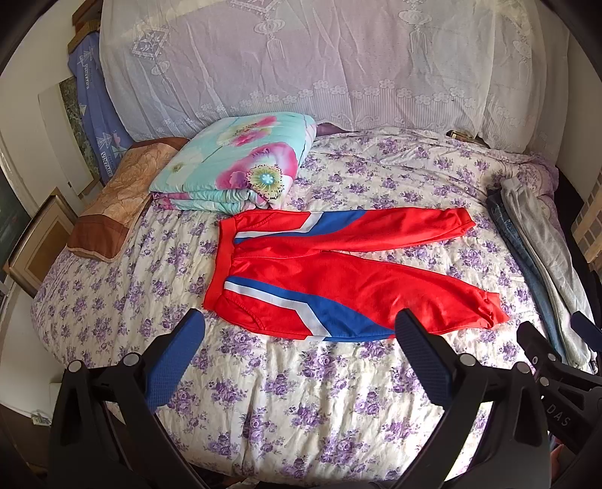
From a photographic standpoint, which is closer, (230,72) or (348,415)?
(348,415)

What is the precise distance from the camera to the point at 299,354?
14.73 inches

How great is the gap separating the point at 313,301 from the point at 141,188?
684mm

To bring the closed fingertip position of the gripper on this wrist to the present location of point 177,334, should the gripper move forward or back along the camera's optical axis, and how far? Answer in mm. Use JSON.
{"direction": "back", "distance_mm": 45}

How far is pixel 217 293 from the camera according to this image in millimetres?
433

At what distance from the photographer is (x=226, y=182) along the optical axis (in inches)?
20.81

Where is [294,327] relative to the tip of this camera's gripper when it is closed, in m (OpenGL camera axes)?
(-0.008, -0.111, -0.270)

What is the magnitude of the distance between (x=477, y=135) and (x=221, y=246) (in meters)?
0.887

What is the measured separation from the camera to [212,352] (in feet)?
1.211

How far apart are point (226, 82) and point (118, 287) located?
748mm

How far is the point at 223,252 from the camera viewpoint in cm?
49.2

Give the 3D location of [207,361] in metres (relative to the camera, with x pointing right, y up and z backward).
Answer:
(-0.165, -0.207, -0.358)

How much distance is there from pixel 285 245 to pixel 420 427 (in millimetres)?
446

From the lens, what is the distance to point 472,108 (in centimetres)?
47.0

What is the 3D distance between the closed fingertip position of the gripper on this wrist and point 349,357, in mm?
291

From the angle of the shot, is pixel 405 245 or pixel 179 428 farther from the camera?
pixel 405 245

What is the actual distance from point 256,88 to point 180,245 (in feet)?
1.924

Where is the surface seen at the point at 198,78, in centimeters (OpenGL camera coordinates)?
(-37.0, 61.9, -62.1)

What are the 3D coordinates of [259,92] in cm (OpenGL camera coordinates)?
(-14.1, 54.5, -67.8)

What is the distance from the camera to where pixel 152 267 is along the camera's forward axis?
0.503 m

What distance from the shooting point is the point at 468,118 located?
502 millimetres

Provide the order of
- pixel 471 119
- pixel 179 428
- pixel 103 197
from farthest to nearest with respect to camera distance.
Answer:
pixel 103 197 > pixel 471 119 > pixel 179 428

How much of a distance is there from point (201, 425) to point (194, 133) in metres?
1.021

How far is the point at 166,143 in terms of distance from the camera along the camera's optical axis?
0.771m

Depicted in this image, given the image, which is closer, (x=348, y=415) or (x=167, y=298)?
(x=348, y=415)

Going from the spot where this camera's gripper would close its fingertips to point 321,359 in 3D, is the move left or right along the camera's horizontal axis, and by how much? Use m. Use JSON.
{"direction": "right", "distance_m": 0.039}

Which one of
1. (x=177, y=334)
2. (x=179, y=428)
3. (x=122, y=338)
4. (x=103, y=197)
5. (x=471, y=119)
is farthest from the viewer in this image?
(x=103, y=197)
